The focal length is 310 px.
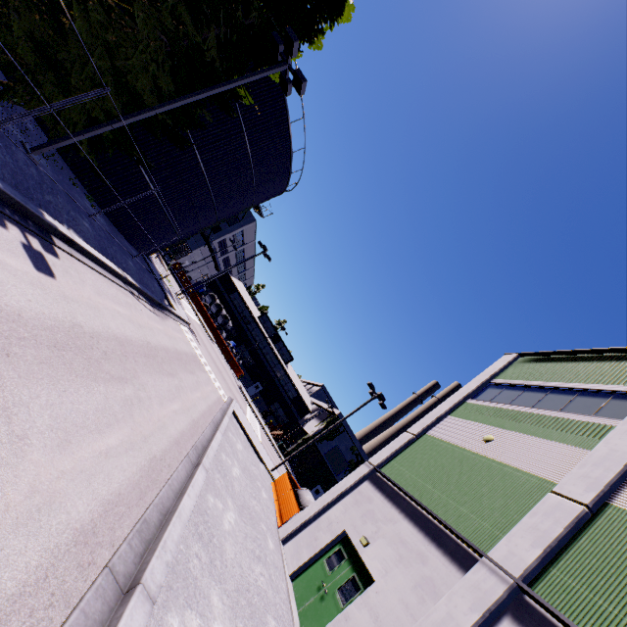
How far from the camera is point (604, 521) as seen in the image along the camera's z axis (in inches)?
278

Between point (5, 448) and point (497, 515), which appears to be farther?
point (497, 515)

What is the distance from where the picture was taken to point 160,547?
465 centimetres

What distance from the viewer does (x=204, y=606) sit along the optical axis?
19.2 feet

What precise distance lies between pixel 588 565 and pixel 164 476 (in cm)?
905

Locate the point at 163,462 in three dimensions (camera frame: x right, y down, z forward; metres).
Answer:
(-3.41, 3.38, 7.10)

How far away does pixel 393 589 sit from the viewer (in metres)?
8.43

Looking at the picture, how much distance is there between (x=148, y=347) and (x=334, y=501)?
33.5 ft

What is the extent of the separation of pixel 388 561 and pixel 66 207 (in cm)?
1567

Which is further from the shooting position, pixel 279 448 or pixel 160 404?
pixel 279 448

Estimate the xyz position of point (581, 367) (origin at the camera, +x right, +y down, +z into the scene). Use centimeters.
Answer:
(1107, 225, 1295)

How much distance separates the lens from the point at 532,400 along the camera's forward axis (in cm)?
1302

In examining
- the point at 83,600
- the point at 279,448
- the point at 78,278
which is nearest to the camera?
the point at 83,600

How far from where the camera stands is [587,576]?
6297 mm

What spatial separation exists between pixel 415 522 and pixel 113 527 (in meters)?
9.24

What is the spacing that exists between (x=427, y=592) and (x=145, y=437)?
786 cm

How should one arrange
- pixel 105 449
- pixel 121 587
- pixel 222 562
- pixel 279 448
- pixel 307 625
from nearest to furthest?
pixel 121 587 → pixel 105 449 → pixel 222 562 → pixel 307 625 → pixel 279 448

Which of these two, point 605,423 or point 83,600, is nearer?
point 83,600

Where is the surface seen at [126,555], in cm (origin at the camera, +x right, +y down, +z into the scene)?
(-252, 327, 423)

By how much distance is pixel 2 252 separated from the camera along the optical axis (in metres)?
5.66

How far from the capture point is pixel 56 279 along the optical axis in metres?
7.16

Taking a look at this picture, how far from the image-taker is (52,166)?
1229 centimetres

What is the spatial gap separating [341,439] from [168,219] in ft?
132
